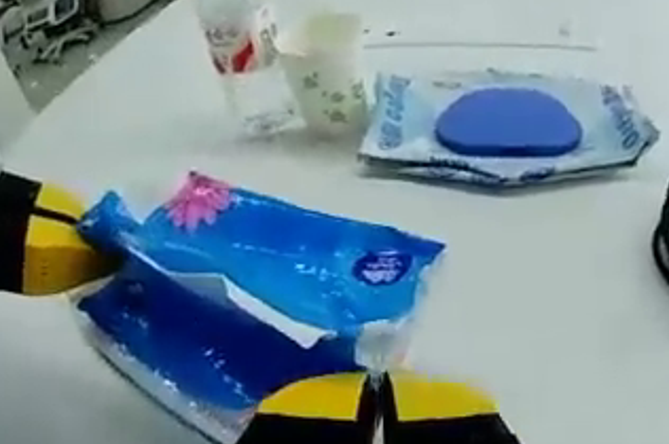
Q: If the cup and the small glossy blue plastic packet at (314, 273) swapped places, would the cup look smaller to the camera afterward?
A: no
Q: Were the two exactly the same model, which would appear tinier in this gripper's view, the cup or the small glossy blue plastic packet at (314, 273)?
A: the cup
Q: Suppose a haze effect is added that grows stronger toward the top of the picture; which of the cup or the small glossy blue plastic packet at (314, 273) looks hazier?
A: the cup
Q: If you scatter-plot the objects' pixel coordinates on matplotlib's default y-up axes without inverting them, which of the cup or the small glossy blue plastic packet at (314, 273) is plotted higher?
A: the small glossy blue plastic packet
